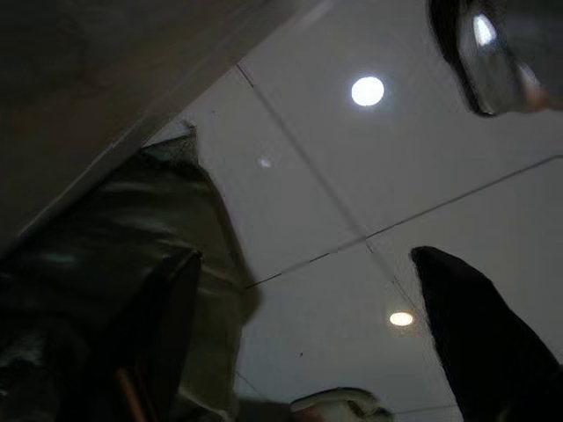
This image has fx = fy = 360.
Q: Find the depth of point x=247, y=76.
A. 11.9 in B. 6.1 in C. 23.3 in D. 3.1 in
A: C. 23.3 in
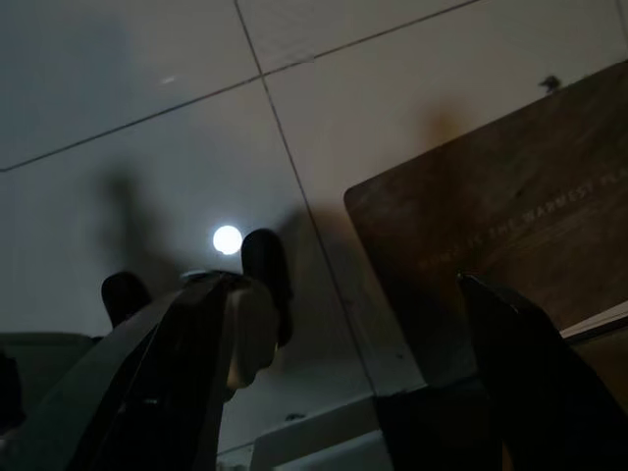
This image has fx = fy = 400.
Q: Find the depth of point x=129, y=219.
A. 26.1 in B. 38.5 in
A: A. 26.1 in
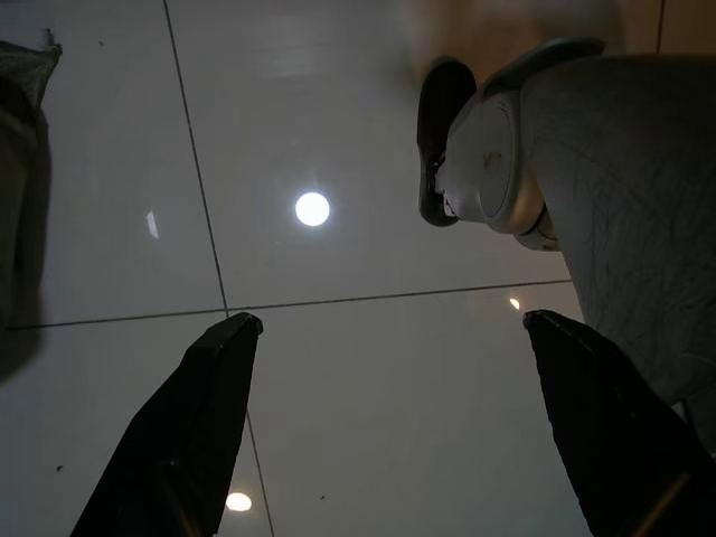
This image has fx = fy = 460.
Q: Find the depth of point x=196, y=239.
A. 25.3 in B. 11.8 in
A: A. 25.3 in
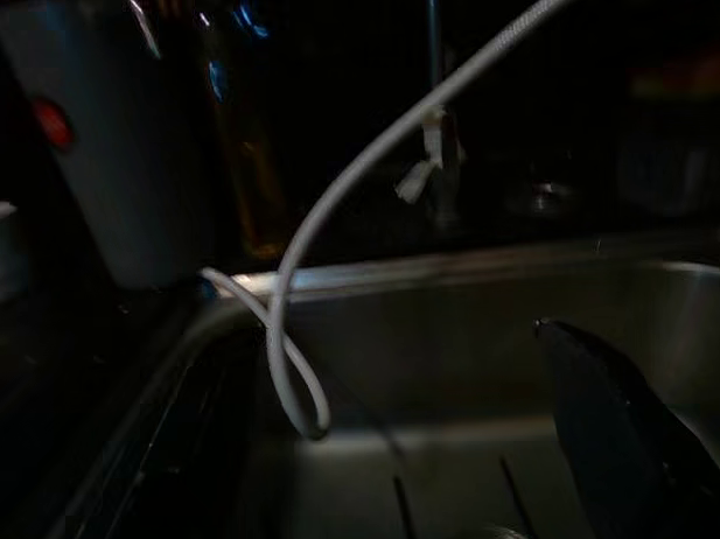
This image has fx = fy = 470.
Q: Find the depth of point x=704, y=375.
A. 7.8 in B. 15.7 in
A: B. 15.7 in
